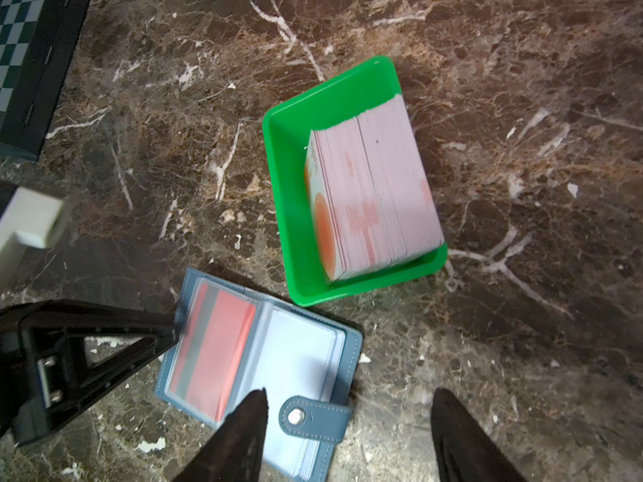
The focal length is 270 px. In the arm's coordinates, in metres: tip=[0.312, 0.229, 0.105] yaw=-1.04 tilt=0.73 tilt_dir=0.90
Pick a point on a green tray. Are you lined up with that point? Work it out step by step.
Green tray: pixel (281, 166)
Where the gripper would land if lowered straight down: (390, 359)
Gap right in the picture ≈ -0.065 m
Gap up in the picture ≈ 0.120 m
Picture right, in the arm's axes = (cos(yaw), sin(yaw)) = (cos(-1.04), sin(-1.04)) = (0.506, -0.862)
Picture up, in the arm's axes = (-sin(yaw), cos(yaw)) = (0.862, 0.506)
Move = gap right × picture right + gap up × picture up = -0.065 × (0.506, -0.862) + 0.120 × (0.862, 0.506) = (0.071, 0.117) m
Goal = tip + move = (0.312, 0.229) + (0.071, 0.117) = (0.383, 0.346) m
Length of the move = √(0.071² + 0.117²) = 0.137 m
Lined up (within 0.02 m)? 0.137 ≥ 0.02, so no
